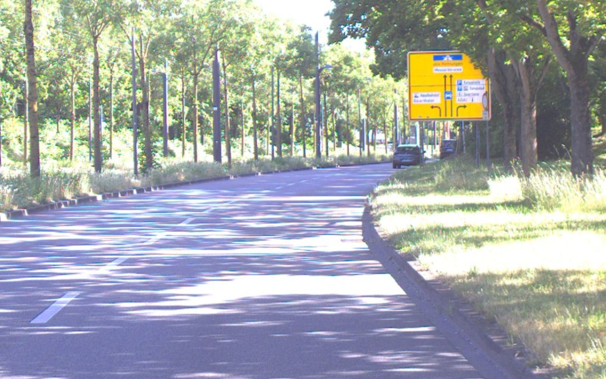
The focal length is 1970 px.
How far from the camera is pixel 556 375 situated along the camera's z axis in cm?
1136

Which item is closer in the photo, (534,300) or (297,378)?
(297,378)

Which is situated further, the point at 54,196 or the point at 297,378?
the point at 54,196

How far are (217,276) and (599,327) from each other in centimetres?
774

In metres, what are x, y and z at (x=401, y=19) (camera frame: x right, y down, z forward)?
(2.92, -5.02, 58.57)

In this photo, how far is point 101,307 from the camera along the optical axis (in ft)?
55.2

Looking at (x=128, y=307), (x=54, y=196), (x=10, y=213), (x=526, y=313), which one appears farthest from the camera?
(x=54, y=196)

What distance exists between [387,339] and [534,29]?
1087 inches

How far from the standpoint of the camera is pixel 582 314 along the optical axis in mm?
14193

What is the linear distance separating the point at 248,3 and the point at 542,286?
61785mm

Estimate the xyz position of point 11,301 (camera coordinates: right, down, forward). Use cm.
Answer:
(-262, 100, 1764)

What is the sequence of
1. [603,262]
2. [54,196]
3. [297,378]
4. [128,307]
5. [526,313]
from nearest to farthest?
[297,378] < [526,313] < [128,307] < [603,262] < [54,196]

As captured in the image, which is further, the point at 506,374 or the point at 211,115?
the point at 211,115

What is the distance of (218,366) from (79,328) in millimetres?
2644

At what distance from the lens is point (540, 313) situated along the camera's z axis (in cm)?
1422

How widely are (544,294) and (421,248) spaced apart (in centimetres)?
701

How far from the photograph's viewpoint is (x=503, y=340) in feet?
44.2

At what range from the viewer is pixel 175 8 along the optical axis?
210 ft

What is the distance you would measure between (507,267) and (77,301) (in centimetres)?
425

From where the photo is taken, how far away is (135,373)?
12.3 meters

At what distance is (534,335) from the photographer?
1312 centimetres

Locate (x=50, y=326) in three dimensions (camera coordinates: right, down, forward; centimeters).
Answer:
(-196, 105, 1523)

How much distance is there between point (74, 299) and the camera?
57.7 ft
